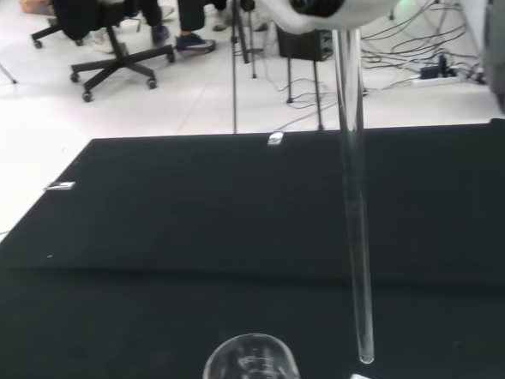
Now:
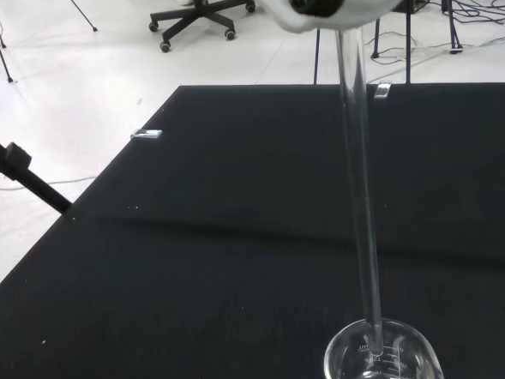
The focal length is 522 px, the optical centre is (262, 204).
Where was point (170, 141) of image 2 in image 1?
[82, 191]
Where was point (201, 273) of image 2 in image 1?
[110, 314]
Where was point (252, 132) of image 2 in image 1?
[160, 180]
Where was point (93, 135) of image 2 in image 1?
[13, 187]
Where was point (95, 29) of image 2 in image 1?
[14, 81]
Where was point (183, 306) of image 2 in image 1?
[92, 345]
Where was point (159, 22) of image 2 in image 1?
[80, 73]
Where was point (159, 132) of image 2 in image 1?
[72, 183]
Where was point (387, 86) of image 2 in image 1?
[280, 134]
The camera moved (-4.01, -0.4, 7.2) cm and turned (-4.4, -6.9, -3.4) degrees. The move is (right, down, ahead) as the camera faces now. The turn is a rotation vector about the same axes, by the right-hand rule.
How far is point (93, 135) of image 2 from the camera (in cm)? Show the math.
Match in image 1: (13, 187)
Lens distortion: small
With the camera's turn undone = (13, 187) rotated by (4.4, 6.9, 3.4) degrees = (88, 136)
Parallax in x = 88 − 93 = -5 px, too small to triangulate
Estimated depth ≈ 236.3 cm
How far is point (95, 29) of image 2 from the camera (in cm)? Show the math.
Match in image 1: (14, 81)
Lens distortion: small
With the camera's turn undone = (14, 81) rotated by (4.4, 6.9, 3.4) degrees = (91, 32)
Parallax in x = 91 − 95 = -4 px, too small to triangulate
Estimated depth ≈ 342.0 cm
